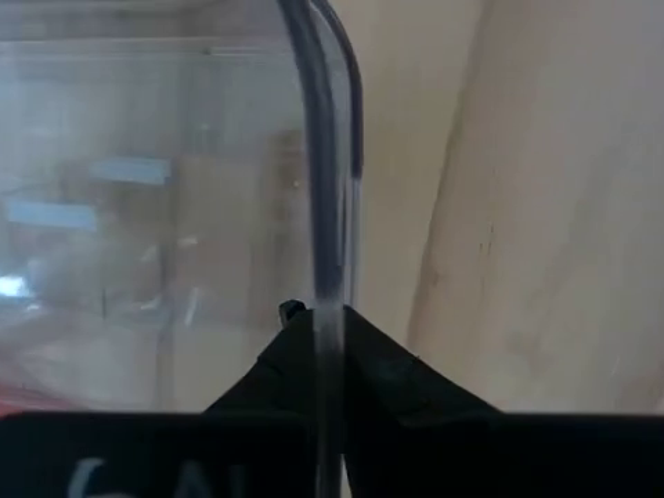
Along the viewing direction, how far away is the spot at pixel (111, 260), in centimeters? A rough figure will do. 26 cm
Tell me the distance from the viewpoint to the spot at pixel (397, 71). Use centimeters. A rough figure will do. 22 cm
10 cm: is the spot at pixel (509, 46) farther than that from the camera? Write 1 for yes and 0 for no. 1
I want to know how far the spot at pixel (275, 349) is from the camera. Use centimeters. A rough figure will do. 8 cm
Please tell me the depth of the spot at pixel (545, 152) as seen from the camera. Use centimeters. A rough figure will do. 22 cm
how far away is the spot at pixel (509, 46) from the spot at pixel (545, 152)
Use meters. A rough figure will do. 0.05 m
